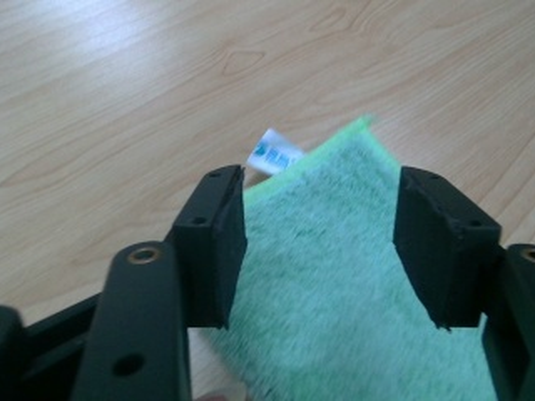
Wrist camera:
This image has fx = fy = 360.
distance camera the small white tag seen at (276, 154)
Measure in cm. It's roughly 17.6 cm from the lens.
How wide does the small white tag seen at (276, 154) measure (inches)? About 0.7 in, judging by the image.
